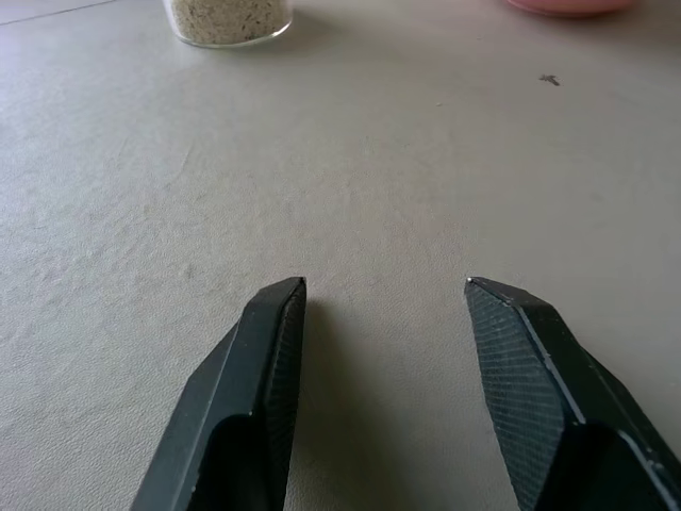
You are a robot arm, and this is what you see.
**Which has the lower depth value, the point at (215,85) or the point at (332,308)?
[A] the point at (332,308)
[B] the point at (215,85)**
[A] the point at (332,308)

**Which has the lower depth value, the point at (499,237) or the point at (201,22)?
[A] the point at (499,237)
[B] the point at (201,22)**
[A] the point at (499,237)

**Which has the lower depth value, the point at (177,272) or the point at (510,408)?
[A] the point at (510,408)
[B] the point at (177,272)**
[A] the point at (510,408)

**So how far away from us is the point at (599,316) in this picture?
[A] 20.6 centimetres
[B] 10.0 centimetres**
[B] 10.0 centimetres

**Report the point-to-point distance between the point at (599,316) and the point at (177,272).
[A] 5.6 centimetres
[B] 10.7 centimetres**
[B] 10.7 centimetres

